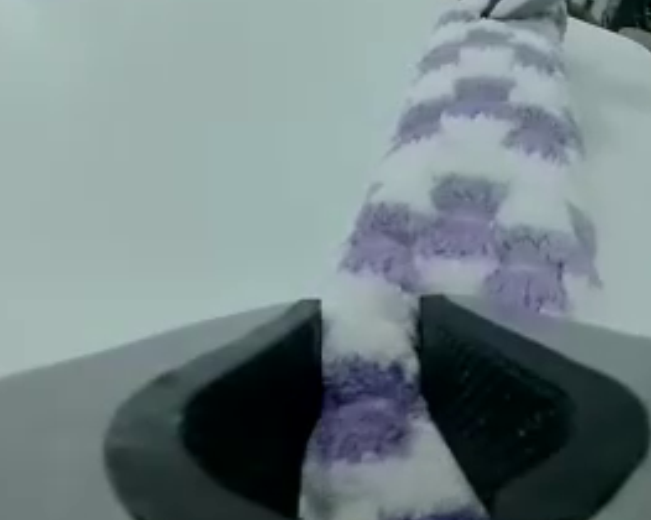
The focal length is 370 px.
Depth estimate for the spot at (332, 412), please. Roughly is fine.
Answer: About 11 centimeters.
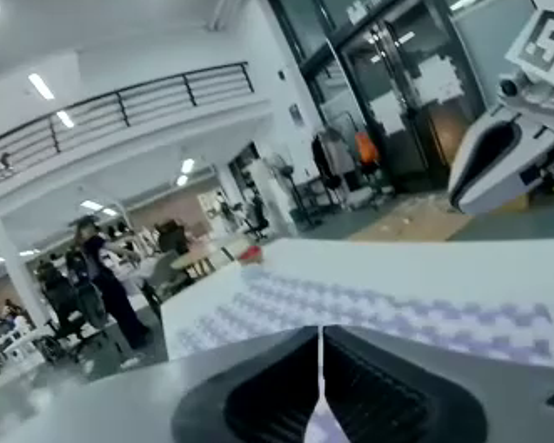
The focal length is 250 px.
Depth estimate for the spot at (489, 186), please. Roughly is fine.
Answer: About 17 centimeters.
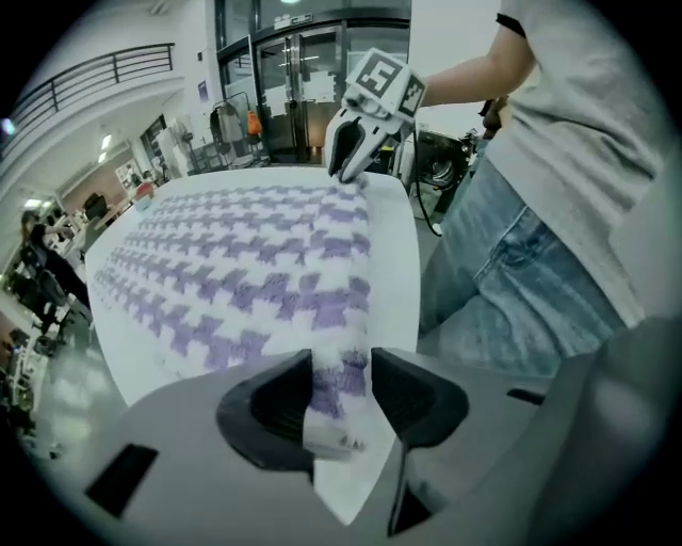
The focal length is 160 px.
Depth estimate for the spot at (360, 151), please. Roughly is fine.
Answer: About 19 centimeters.
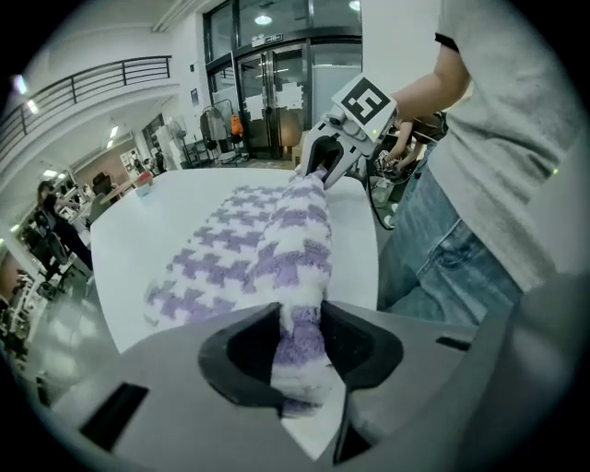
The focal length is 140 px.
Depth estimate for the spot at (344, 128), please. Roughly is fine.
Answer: About 19 centimeters.
